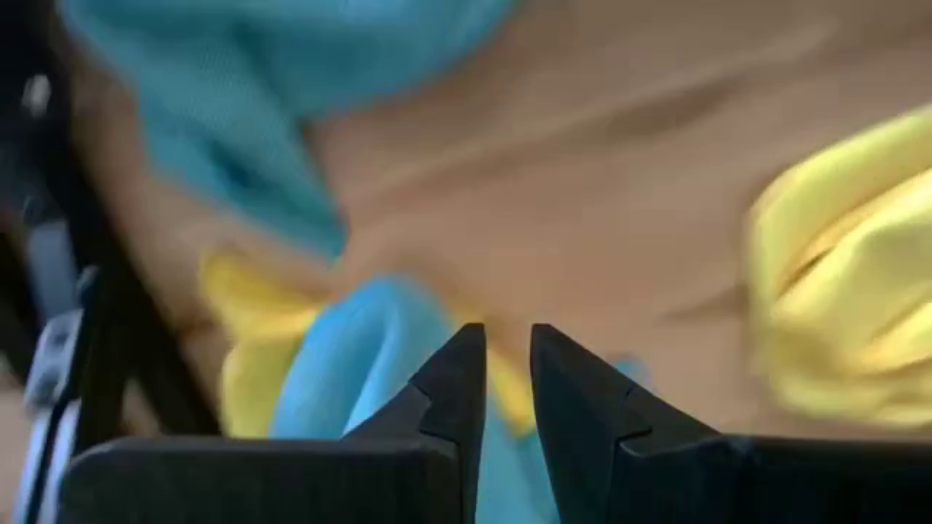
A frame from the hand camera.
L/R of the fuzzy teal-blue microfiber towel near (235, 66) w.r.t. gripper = left
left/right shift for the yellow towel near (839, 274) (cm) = right by 14.6
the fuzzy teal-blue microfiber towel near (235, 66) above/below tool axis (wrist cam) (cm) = up by 6.7
